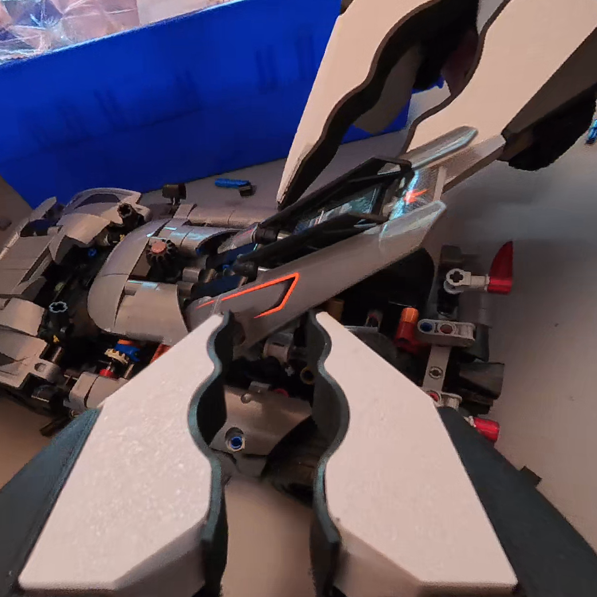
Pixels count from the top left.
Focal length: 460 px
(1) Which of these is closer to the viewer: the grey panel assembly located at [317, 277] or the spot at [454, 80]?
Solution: Looks like the grey panel assembly located at [317, 277].
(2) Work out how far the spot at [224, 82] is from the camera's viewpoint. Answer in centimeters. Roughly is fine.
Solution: The spot at [224, 82] sits about 28 cm away.
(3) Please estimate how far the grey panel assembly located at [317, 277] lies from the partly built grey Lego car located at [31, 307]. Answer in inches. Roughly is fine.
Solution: I get 6 in.
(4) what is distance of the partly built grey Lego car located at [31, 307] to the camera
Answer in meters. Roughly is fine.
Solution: Looks like 0.21 m.
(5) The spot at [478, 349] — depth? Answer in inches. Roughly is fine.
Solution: Around 8 in.
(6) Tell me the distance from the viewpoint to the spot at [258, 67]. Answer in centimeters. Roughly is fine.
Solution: Looks like 28 cm.
